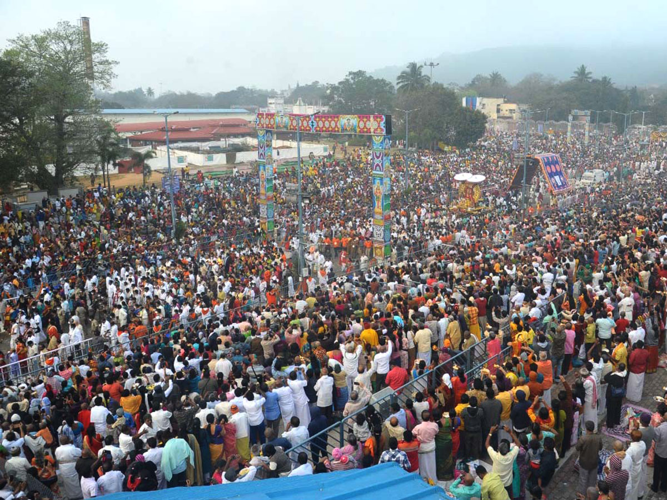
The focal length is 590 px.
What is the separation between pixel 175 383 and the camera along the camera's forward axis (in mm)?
9578

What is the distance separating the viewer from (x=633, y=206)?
27891 mm

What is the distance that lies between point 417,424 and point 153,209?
2230 cm

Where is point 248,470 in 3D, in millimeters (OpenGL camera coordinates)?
(-976, -2544, -6832)

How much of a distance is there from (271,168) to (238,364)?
1879 cm

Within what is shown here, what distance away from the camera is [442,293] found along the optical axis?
13.8m

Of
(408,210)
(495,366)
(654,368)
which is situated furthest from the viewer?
(408,210)

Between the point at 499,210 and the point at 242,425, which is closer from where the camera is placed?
the point at 242,425

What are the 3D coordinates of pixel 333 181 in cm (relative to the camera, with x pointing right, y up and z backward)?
(-2, 422, -3681)

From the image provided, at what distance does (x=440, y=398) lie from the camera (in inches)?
339

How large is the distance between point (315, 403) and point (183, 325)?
528cm

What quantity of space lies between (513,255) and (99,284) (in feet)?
43.1

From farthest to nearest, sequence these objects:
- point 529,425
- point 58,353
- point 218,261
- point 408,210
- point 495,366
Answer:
point 408,210, point 218,261, point 58,353, point 495,366, point 529,425

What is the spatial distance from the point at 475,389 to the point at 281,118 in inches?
794

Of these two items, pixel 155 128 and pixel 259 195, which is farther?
pixel 155 128

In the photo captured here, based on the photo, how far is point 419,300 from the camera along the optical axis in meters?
13.5

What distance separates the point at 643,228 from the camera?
2112 centimetres

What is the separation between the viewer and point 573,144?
6009 cm

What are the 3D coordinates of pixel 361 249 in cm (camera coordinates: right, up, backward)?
(114, 3, -2403)

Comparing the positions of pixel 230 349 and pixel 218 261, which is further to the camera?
pixel 218 261

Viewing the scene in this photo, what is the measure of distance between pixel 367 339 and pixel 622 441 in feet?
14.5

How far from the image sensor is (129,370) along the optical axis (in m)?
10.4

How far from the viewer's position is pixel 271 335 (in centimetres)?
1138
